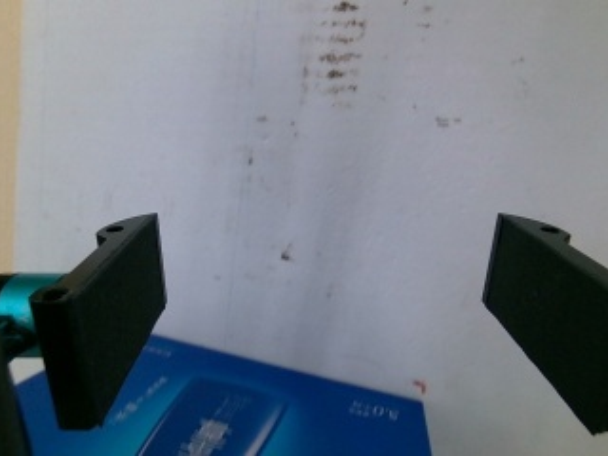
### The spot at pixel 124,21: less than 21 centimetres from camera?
No.

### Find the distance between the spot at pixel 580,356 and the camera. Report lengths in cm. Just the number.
7.7

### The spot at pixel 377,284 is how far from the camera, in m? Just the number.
0.302

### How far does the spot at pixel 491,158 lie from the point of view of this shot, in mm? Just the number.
279

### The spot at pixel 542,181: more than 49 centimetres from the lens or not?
No.

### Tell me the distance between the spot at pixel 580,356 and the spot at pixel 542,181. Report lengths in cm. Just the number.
23.1

